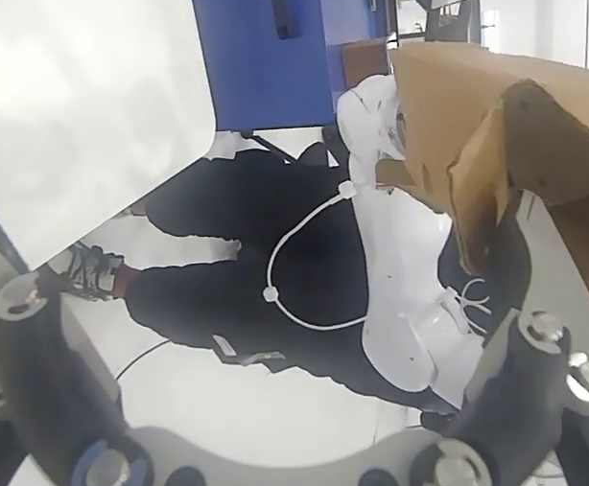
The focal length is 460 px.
The surface at (9,453) has a depth from the camera of 8.2 cm.
The surface at (206,414) has a depth from the camera of 215.3 cm.
The surface at (28,391) has a depth from the camera of 6.9 cm.
The surface at (39,251) has a depth from the camera of 38.0 cm.
The surface at (160,167) has a depth from the camera of 53.0 cm.
The surface at (553,417) has a depth from the camera of 7.5 cm.
The distance between the lens and the surface at (532,17) is 625.5 cm.
A string stretched from the surface at (532,17) to the surface at (553,417) would measure 780.1 cm.
